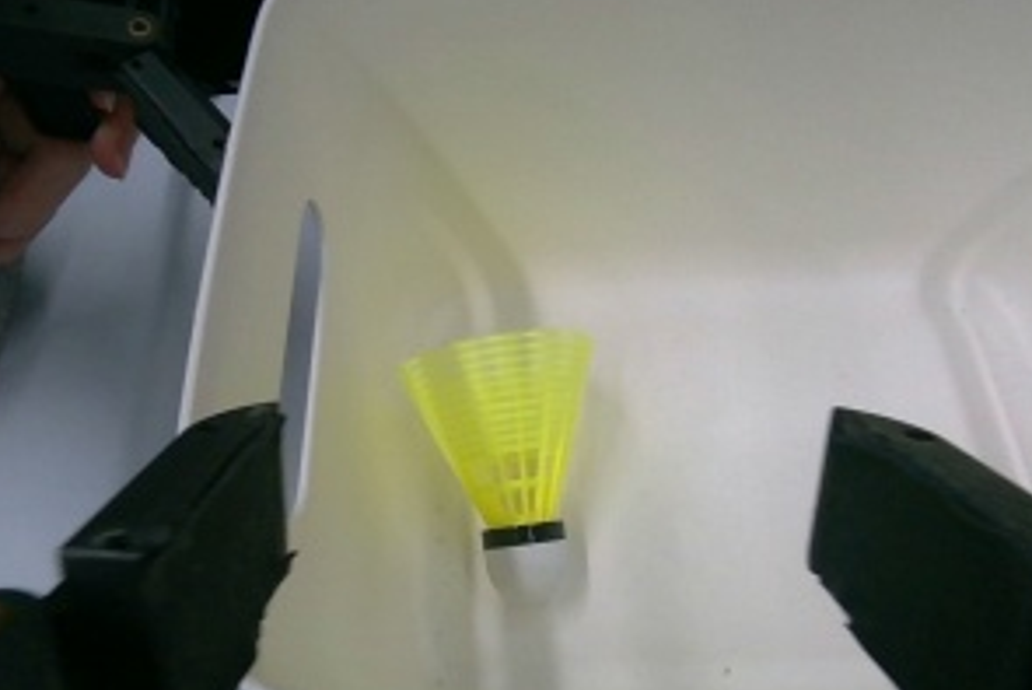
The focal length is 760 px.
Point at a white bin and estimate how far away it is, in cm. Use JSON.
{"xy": [711, 145], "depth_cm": 25.2}
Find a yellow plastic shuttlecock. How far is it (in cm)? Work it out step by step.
Position in the image: (516, 436)
Edge pixels: (493, 338), (524, 525)
Apparent size = sqrt((524 - 493)^2 + (525 - 338)^2) = 190 px
Physical size ≈ 5.8 cm
Depth = focal length * physical size / apparent size = 760 * 5.8 / 190 = 23.2 cm
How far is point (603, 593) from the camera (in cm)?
25.0
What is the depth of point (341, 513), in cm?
19.5
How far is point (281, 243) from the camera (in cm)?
17.5
